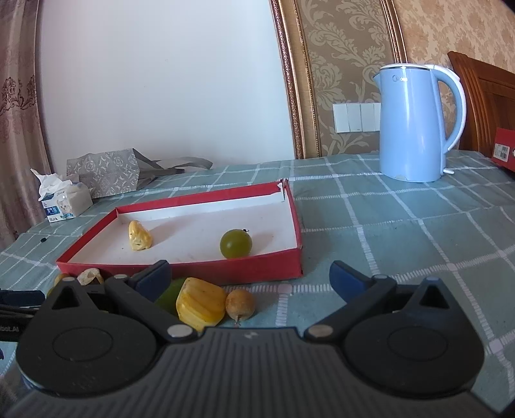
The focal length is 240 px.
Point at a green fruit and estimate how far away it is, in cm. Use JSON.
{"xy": [235, 243], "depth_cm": 25.4}
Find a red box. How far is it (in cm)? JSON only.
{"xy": [192, 222], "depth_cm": 37.1}
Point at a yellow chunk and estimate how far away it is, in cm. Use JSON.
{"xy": [201, 301], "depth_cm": 17.4}
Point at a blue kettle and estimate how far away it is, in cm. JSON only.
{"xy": [414, 144], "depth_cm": 37.3}
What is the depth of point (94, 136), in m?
0.901
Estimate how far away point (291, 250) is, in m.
0.208
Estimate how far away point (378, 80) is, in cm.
41.4
